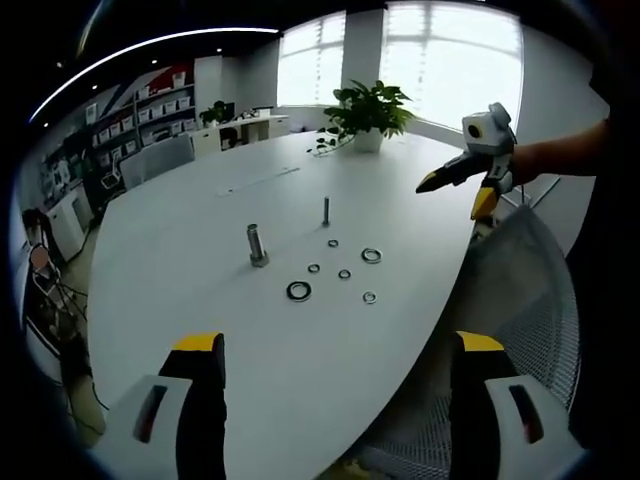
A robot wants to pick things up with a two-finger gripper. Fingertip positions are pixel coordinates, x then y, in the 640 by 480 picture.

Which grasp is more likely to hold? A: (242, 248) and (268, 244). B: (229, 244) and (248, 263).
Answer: A

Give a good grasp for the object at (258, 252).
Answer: [[243, 248], [267, 242]]

